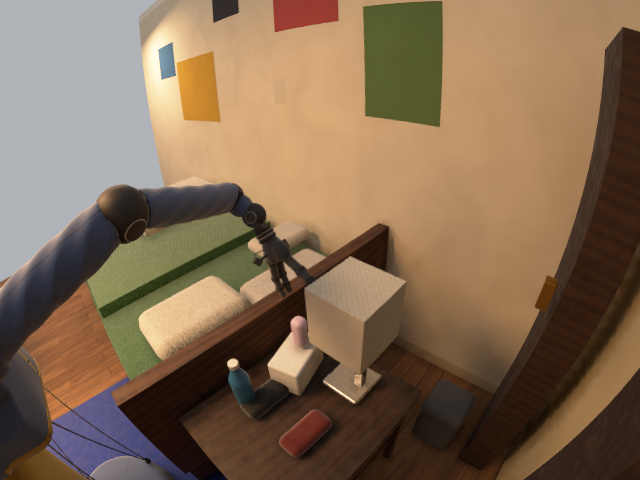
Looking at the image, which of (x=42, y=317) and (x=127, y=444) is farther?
(x=127, y=444)

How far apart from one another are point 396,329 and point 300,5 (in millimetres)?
1675

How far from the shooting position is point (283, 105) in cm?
185.0

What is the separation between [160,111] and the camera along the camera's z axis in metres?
3.219

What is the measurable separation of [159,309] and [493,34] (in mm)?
1953

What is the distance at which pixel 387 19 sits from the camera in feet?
3.838

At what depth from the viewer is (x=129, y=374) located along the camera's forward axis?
4.120 feet

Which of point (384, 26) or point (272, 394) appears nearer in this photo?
point (272, 394)

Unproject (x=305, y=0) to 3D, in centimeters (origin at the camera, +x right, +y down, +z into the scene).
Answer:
(-7.9, -129.7, 138.7)

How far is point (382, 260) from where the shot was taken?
175.4 cm

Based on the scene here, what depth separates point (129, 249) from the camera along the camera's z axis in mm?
2118

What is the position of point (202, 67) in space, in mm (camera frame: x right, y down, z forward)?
(-987, -1449, 2283)

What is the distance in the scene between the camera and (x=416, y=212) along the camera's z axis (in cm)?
152.8

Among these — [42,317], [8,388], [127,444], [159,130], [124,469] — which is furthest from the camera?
[159,130]

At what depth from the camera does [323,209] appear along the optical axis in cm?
199.2

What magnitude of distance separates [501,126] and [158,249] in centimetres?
221.2

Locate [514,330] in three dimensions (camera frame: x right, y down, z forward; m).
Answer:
(0.982, 0.457, 1.359)

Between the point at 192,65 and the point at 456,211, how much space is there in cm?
247.0

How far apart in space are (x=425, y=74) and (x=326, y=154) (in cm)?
75.8

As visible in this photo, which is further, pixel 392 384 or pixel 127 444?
pixel 127 444

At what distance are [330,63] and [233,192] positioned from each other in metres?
1.030

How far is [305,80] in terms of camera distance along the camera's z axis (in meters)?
1.648

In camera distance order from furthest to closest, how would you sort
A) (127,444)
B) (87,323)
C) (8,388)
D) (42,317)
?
(87,323) > (127,444) > (8,388) > (42,317)
